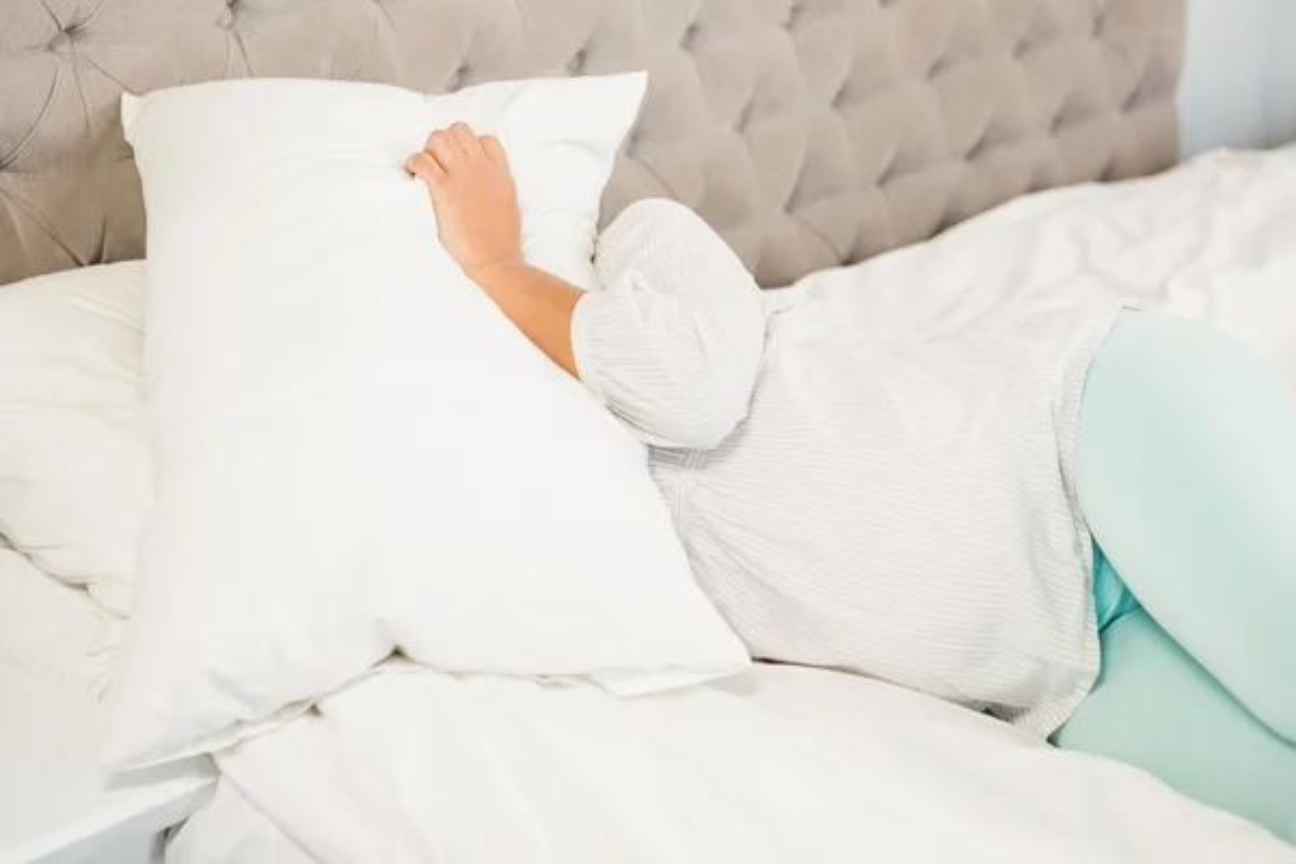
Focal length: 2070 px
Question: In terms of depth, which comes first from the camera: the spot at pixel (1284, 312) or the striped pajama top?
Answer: the striped pajama top

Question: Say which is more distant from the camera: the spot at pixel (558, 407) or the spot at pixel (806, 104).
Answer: the spot at pixel (806, 104)

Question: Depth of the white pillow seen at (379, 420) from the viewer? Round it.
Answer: ~6 feet

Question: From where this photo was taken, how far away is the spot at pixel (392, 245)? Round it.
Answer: ~7 feet

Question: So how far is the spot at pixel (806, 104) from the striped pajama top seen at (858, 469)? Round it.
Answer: ~3 feet

